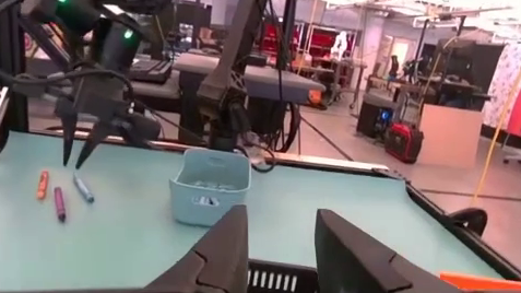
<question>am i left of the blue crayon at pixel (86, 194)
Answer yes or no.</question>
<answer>No.</answer>
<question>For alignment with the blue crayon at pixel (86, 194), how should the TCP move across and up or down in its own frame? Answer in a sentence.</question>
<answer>Aligning the claw with the blue crayon at pixel (86, 194) in the gripper's frame takes 23.7 cm to the left and 15.3 cm down.</answer>
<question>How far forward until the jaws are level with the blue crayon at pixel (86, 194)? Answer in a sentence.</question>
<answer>The forward distance from the fingertips along the approach axis to the blue crayon at pixel (86, 194) is 34.2 cm.</answer>
